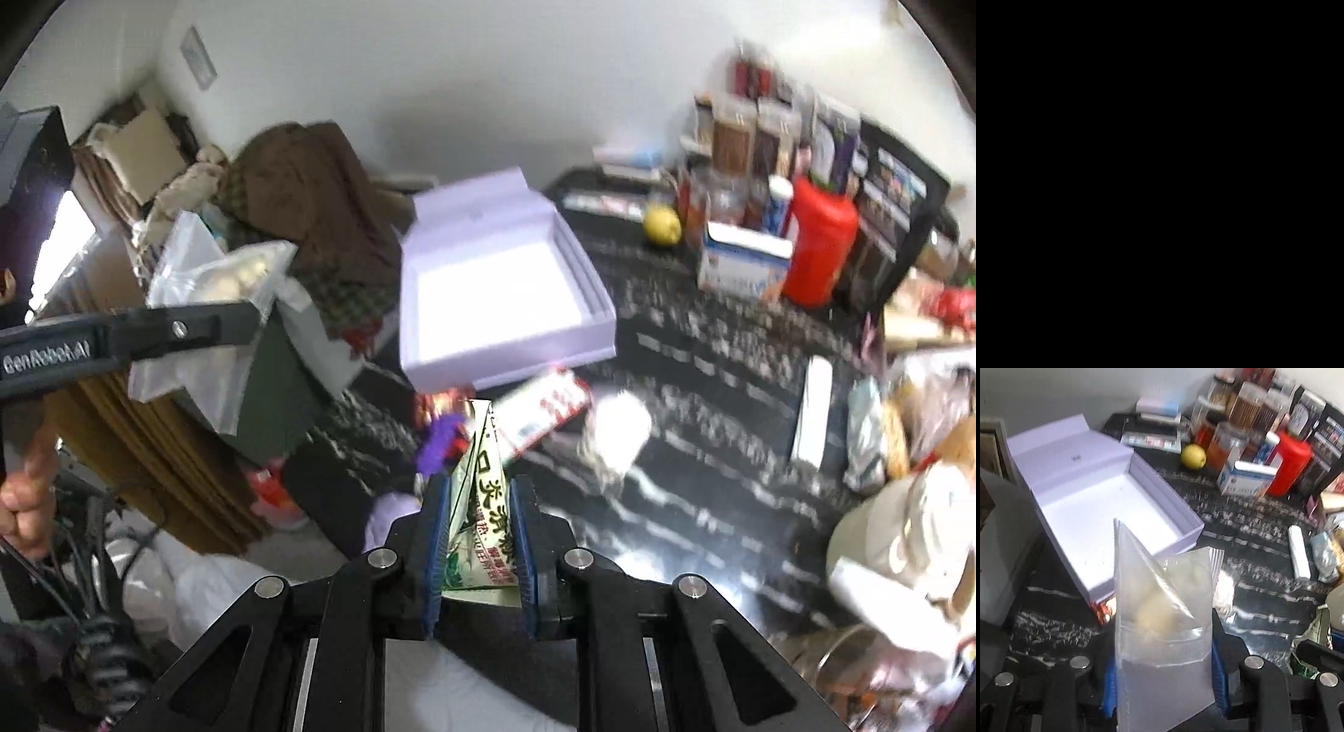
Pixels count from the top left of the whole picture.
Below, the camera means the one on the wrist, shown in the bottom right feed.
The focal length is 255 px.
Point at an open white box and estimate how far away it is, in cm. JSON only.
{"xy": [1115, 503], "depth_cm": 47.3}
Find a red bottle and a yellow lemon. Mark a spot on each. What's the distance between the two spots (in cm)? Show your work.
Red bottle: pixel (1289, 462), depth ≈ 50.4 cm
Yellow lemon: pixel (1193, 456), depth ≈ 54.5 cm
Offset in the image plane ≈ 22.0 cm
Depth offset = 54.5 - 50.4 = 4.1 cm
Total distance = sqrt(offset in the image plane^2 + depth offset^2) = sqrt(22.0^2 + 4.1^2) = 22.4 cm
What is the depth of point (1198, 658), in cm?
9.6
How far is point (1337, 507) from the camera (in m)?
0.522
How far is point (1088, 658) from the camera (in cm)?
7.8
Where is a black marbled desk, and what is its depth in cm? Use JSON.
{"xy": [1256, 524], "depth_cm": 52.8}
